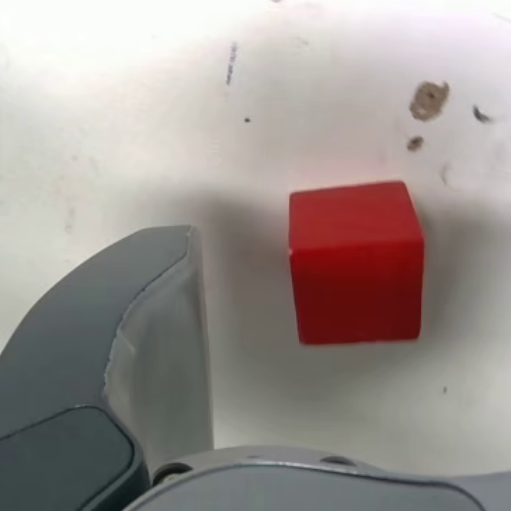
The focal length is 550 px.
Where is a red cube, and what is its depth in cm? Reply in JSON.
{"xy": [355, 261], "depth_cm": 16.6}
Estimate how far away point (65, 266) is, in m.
0.233
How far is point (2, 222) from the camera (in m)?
0.224
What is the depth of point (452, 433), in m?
0.257
